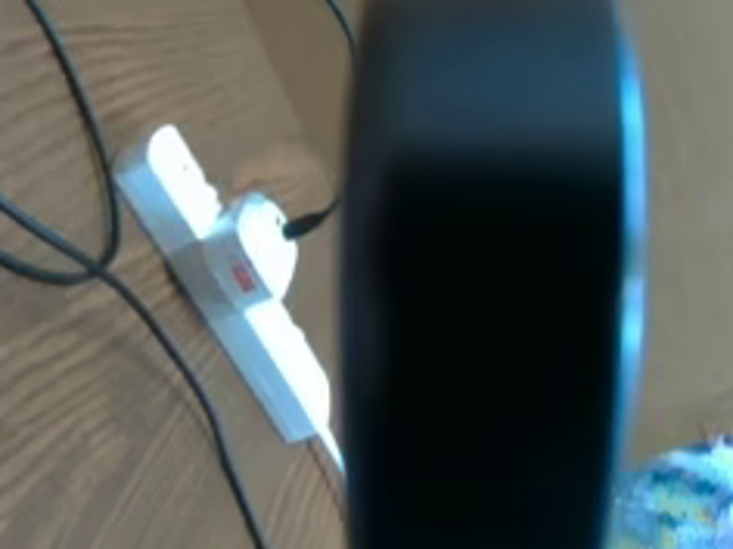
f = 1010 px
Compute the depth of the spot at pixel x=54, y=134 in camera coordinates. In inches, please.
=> It's roughly 19.9 in from the lens.
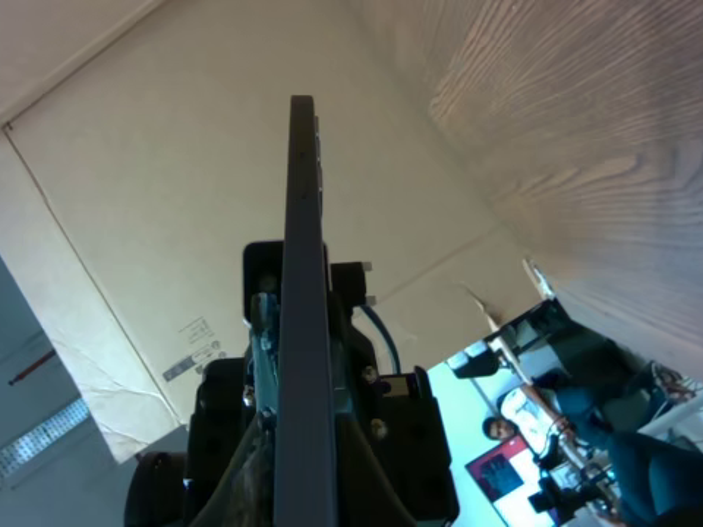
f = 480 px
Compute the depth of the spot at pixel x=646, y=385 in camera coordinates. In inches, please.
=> It's roughly 123.8 in from the lens.
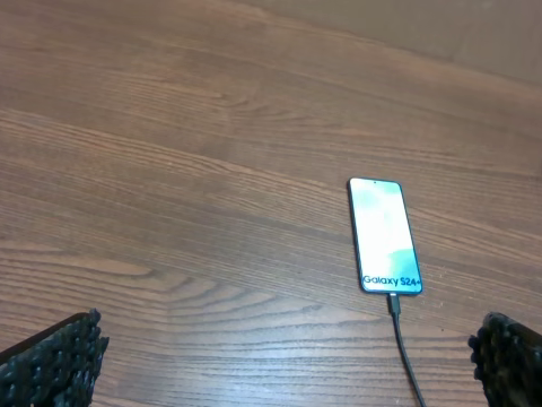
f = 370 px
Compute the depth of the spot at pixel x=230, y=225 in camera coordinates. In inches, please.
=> It's roughly 16.9 in from the lens.
